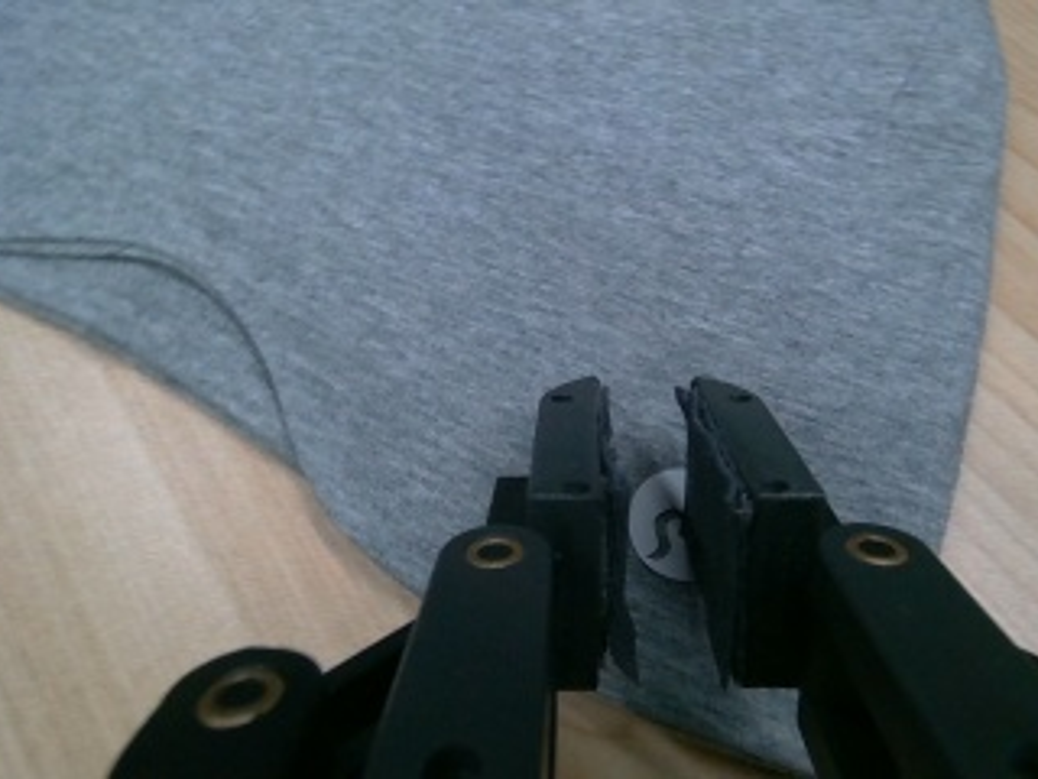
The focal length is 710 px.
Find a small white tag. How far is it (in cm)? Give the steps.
Location: (656, 527)
Endpoints: (656, 476), (662, 576)
Span in the image = sqrt((662 - 656)**2 + (576 - 476)**2) = 100 px
True span ~ 1.3 cm
Depth = focal length * true span / span in the image = 710 * 1.3 / 100 = 9.2 cm
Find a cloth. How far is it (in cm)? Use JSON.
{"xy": [468, 196], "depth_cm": 13.0}
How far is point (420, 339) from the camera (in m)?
0.105
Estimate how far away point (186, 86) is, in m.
0.135
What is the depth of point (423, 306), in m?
0.109
